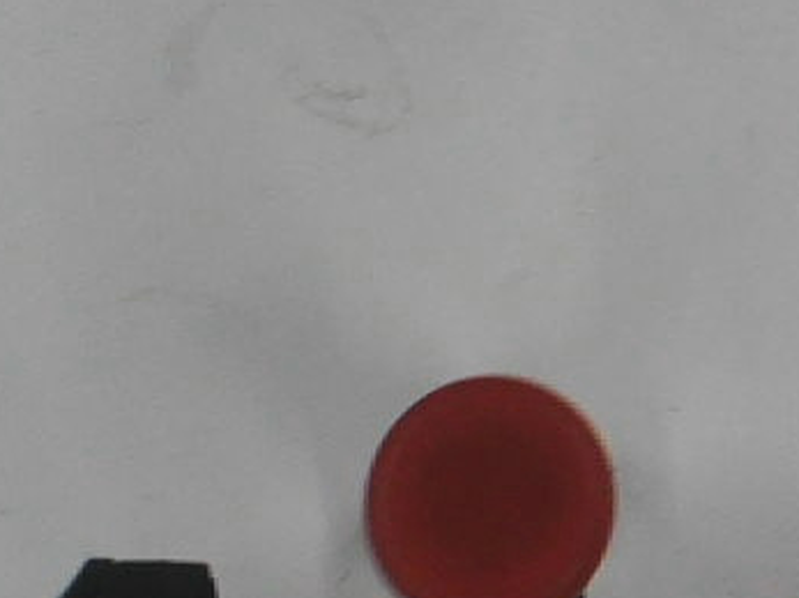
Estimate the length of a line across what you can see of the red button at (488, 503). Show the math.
Real size ≈ 3.8 cm
Endpoints: (374, 542), (608, 464)
Size in pixels = √((608 − 374)² + (542 − 464)²) = 247 px
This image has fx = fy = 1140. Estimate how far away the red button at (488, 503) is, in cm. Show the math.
Distance = focal length × real size ÷ size in pixels = 1140 × 3.8 ÷ 247 = 17.5 cm
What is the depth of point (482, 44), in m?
0.277
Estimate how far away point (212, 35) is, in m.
0.275
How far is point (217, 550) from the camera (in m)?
0.246
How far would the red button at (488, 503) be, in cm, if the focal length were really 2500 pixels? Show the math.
Distance = focal length × real size ÷ size in pixels = 2500 × 3.8 ÷ 247 = 38.5 cm
